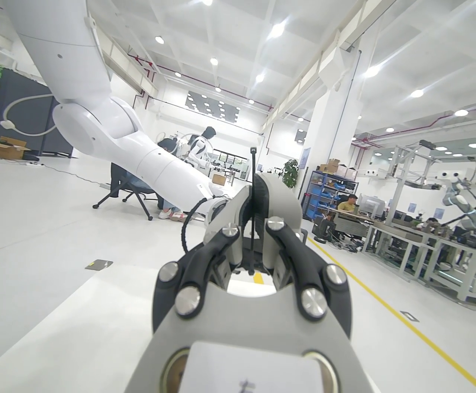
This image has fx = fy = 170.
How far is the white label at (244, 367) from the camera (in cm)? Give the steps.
Actual size ≈ 3.8 cm
Edge pixels: (186, 367), (319, 367)
Apparent size = 319 - 186 = 133 px
Distance = focal length * actual size / apparent size = 170 * 3.8 / 133 = 4.9 cm
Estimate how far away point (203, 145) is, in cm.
283.5
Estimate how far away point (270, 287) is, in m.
0.52
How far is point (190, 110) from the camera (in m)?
7.00
